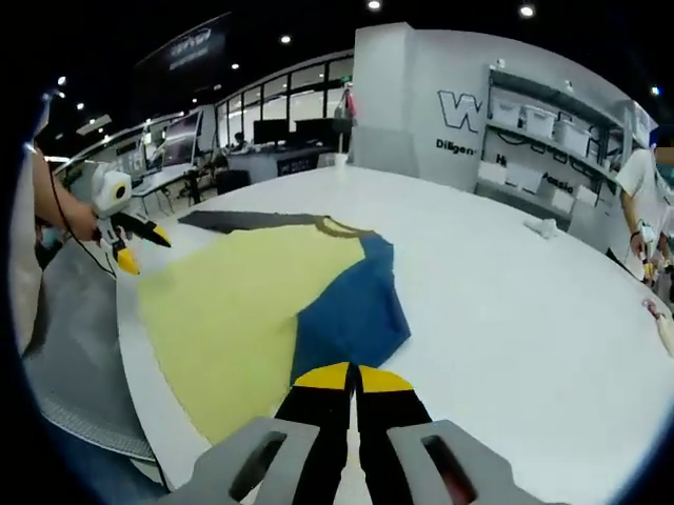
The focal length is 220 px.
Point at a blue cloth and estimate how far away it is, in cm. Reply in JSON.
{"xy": [354, 323], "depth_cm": 25.4}
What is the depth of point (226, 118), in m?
4.571
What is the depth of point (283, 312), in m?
0.272
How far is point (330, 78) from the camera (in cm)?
293.0
